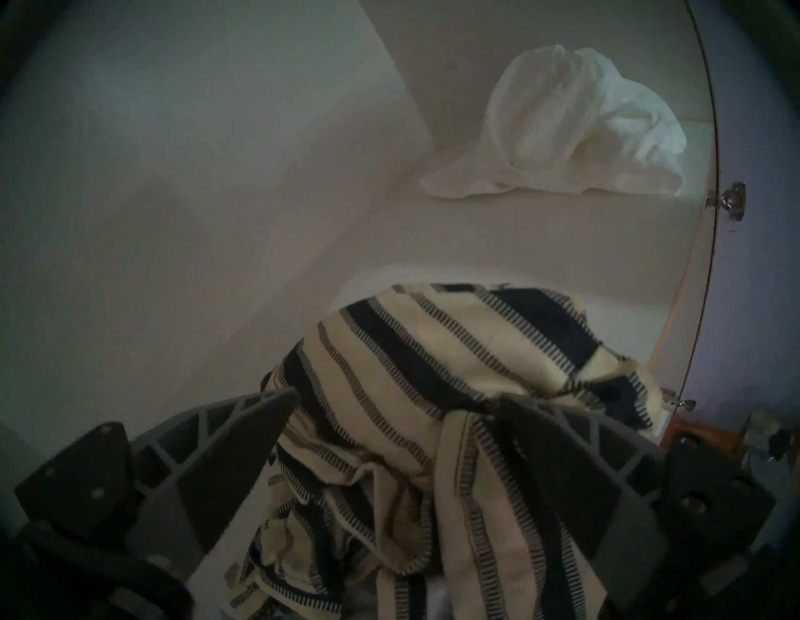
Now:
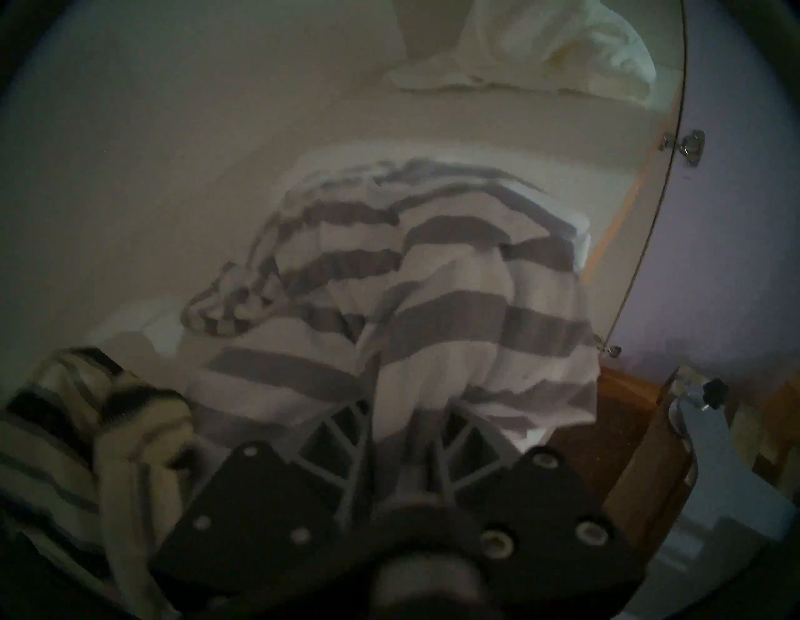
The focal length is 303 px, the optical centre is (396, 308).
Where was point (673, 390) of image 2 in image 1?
[746, 441]
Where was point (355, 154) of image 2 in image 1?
[394, 282]
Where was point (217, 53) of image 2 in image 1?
[261, 186]
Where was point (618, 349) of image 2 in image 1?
[693, 402]
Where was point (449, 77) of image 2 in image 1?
[475, 185]
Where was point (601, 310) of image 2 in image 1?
[671, 366]
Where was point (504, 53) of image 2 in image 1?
[524, 159]
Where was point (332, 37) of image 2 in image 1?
[363, 148]
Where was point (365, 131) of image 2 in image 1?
[402, 251]
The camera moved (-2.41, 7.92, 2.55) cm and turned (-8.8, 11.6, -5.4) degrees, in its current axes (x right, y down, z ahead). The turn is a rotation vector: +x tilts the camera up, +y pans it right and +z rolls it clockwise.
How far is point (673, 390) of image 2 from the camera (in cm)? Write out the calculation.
Same point in image 1: (746, 441)
Lens distortion: too large to triangulate
Depth by eye ≈ 66.7 cm
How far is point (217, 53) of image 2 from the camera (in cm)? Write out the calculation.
Same point in image 1: (261, 186)
Lens distortion: too large to triangulate
Depth by eye ≈ 36.0 cm
